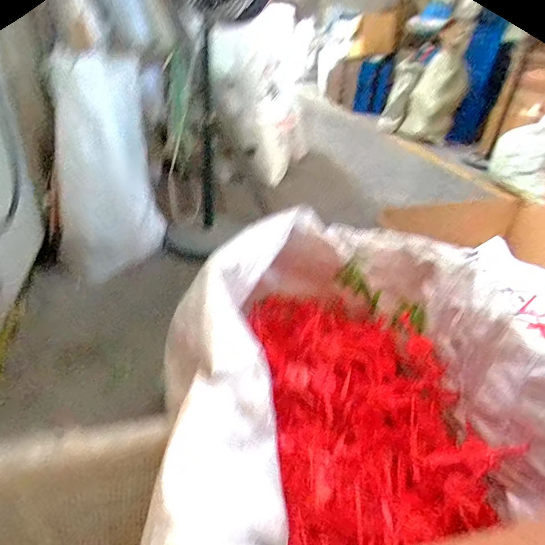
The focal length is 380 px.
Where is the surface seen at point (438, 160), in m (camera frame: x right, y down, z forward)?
(1.163, -0.785, 2.640)

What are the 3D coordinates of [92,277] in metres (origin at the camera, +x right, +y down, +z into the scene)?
(-0.541, 0.016, 1.130)

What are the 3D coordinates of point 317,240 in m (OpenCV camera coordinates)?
(0.087, -0.061, 0.728)

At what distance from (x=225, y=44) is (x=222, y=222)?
2.453 ft

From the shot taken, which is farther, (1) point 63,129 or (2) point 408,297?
(1) point 63,129

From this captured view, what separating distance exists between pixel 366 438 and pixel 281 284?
1.061 ft

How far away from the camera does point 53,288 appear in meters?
1.08

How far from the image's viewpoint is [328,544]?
48.8cm

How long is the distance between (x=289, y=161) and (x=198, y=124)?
95.2 cm

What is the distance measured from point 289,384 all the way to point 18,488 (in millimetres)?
393

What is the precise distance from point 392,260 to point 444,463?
0.36 m

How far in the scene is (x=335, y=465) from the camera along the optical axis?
0.56 meters

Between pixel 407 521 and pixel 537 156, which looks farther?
pixel 537 156

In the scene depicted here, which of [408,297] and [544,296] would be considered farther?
[544,296]

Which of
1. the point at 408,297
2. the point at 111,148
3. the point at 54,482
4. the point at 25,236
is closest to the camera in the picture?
the point at 54,482

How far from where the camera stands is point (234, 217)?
128.9cm

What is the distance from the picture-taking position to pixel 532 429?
19.48 inches

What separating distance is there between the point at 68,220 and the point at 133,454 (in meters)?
0.82

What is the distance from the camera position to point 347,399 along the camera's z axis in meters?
0.67

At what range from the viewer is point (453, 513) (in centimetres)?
49.0

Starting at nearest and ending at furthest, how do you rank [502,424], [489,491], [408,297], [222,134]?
[502,424]
[489,491]
[408,297]
[222,134]

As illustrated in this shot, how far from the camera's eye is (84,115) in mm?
964

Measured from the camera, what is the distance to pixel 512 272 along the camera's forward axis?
1.02 m
